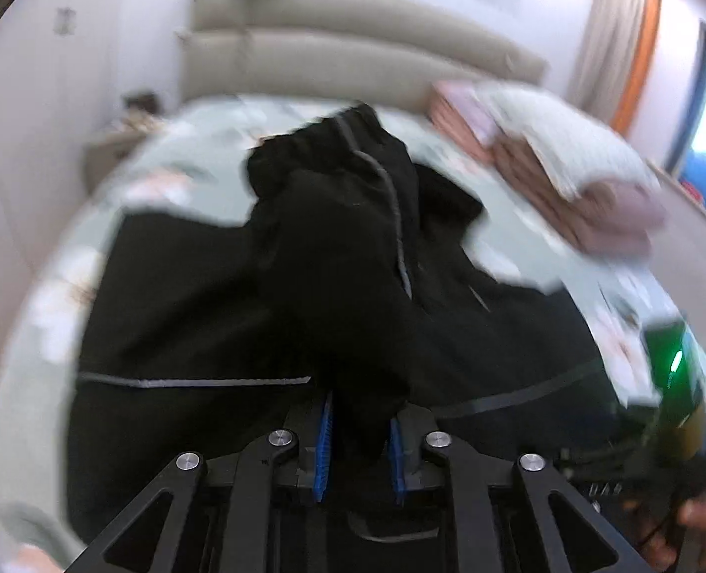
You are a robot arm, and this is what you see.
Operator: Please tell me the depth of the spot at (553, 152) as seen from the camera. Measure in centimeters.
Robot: 67.9 cm
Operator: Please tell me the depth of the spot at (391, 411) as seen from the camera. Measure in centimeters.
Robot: 8.9 cm
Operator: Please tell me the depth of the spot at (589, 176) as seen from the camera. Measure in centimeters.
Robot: 60.3 cm
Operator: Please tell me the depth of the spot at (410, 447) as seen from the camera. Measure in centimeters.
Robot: 7.3 cm
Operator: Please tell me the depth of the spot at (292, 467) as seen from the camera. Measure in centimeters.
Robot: 6.7 cm
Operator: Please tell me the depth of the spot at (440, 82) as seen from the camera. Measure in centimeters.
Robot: 119.1 cm
